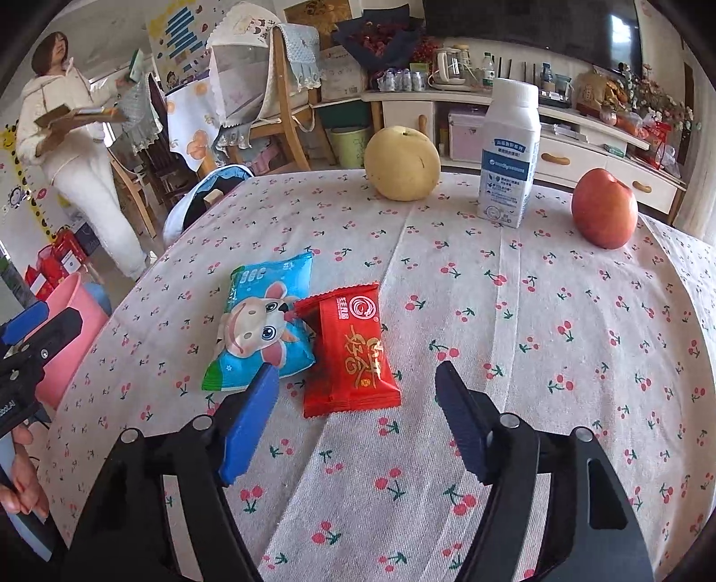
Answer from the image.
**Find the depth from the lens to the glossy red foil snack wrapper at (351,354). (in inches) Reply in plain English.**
The glossy red foil snack wrapper at (351,354) sits 5.7 in from the camera.

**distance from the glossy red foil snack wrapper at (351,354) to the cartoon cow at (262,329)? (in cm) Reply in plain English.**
The cartoon cow at (262,329) lies at a distance from the glossy red foil snack wrapper at (351,354) of about 5.7 cm.

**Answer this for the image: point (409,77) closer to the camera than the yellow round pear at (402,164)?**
no

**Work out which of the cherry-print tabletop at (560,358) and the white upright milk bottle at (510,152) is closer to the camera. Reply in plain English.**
From the camera's viewpoint, the closer of the cherry-print tabletop at (560,358) and the white upright milk bottle at (510,152) is the cherry-print tabletop.

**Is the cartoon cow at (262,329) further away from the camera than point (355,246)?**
no

